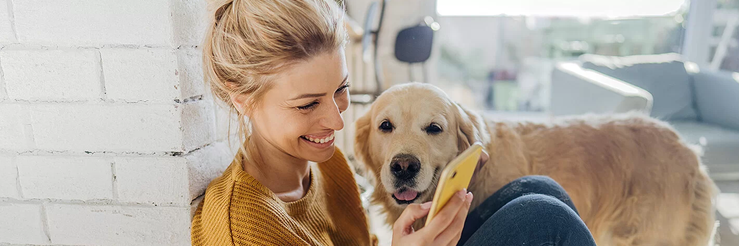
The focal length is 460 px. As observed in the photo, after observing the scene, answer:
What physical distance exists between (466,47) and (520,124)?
3109 mm

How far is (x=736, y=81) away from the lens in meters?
3.03

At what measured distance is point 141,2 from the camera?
84 cm

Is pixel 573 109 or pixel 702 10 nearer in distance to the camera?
pixel 573 109

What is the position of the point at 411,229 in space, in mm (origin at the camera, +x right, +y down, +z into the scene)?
(81, 205, 886)

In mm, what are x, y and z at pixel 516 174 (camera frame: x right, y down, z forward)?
(466, 165, 1467)

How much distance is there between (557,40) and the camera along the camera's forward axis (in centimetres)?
452

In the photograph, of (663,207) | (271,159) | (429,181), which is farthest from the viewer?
(663,207)

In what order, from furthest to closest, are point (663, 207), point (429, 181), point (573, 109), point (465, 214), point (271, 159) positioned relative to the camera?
1. point (573, 109)
2. point (663, 207)
3. point (429, 181)
4. point (271, 159)
5. point (465, 214)

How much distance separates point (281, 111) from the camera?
0.86 m

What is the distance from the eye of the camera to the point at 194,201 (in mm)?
929

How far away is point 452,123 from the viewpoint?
1309mm

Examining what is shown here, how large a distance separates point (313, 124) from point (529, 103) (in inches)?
166

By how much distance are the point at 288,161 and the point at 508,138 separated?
81 cm

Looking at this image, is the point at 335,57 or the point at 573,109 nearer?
the point at 335,57

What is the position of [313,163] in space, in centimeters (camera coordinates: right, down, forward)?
(-15, 11, 123)

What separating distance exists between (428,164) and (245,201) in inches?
21.9

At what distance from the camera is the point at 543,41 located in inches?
179

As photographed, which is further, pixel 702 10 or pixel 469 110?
pixel 702 10

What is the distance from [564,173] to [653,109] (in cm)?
221

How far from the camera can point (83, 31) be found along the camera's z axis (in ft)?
2.80

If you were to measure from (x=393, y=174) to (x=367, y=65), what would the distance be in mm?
2380

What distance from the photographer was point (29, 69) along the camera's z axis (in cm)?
87
